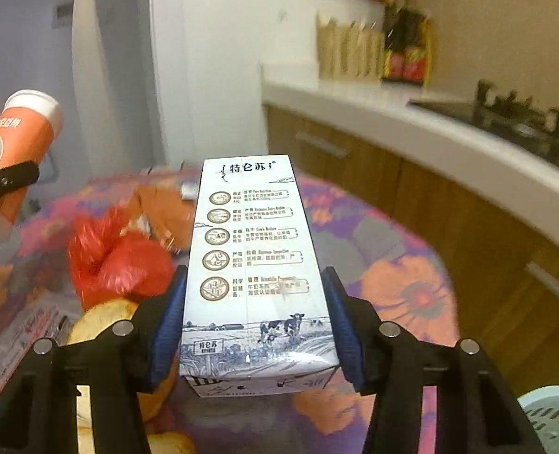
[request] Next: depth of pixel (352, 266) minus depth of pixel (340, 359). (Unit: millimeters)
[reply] 182 mm
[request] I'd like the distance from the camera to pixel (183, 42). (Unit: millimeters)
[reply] 468 mm
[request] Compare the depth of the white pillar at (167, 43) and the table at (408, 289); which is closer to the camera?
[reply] the table
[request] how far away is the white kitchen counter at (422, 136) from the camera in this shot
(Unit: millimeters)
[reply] 317 mm
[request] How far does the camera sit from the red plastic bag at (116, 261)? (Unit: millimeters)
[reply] 185 mm
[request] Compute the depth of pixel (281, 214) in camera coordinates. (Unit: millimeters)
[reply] 135 mm
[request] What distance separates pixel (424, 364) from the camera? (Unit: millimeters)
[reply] 68 mm
